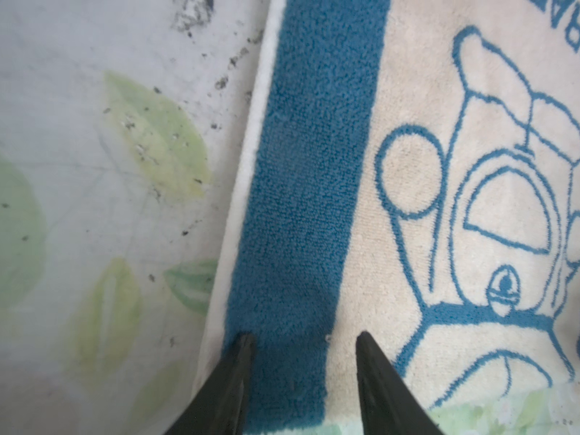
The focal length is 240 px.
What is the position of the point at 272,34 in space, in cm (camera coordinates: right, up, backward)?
(-0.6, 6.3, -8.9)

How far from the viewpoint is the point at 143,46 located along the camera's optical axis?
83 millimetres

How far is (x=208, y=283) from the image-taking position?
0.096 meters

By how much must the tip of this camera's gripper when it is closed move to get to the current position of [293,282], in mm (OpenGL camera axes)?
(-4, 23, -5)

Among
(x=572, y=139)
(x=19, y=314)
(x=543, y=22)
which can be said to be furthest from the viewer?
(x=572, y=139)

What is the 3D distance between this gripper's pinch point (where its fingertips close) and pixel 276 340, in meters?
0.011

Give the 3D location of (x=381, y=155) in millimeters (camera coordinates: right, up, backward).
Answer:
(41, 26, -107)

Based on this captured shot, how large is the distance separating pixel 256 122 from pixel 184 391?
97 millimetres

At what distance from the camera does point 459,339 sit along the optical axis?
13.5 cm

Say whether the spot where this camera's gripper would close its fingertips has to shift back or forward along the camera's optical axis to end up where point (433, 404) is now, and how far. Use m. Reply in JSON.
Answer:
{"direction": "forward", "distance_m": 0.038}

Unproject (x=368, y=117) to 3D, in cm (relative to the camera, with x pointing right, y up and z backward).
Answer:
(3.4, 4.1, -10.2)

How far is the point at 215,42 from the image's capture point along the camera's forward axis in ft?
0.295

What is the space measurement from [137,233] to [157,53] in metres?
0.058

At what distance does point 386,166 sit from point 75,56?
0.116 metres

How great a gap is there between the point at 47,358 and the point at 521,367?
0.833ft

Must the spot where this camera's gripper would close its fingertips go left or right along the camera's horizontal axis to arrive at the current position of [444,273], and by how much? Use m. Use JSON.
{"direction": "right", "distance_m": 0.078}

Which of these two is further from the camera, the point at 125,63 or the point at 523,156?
the point at 523,156

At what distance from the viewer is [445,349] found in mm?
132

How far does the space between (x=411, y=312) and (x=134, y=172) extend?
0.133 meters

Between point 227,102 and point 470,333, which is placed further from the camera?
point 470,333

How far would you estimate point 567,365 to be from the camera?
192 millimetres

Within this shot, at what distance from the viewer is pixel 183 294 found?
9.3 centimetres

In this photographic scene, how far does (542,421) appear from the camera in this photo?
0.201 meters

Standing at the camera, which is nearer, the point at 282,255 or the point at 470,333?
the point at 282,255

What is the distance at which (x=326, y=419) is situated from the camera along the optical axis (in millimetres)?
112

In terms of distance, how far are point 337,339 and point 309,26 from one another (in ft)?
0.403

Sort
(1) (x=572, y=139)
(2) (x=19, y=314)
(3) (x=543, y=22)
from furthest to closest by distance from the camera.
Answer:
(1) (x=572, y=139) → (3) (x=543, y=22) → (2) (x=19, y=314)
